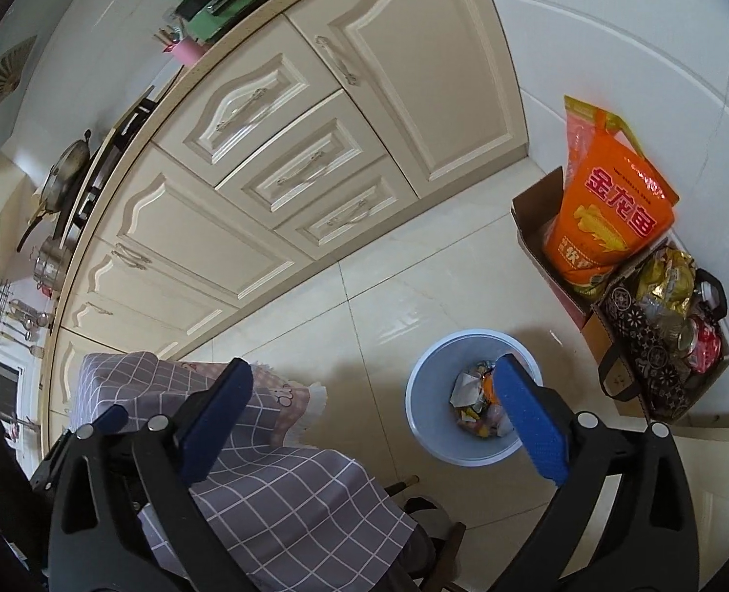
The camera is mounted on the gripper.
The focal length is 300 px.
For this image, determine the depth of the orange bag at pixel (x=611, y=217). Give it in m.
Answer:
0.414 metres
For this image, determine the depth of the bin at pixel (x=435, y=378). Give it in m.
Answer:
0.614 metres
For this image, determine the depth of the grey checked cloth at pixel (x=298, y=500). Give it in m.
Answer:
0.254 metres
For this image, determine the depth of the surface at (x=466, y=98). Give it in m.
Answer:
0.609 metres
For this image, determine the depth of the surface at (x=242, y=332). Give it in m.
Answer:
1.250 metres
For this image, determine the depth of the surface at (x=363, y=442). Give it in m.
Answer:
0.821 metres
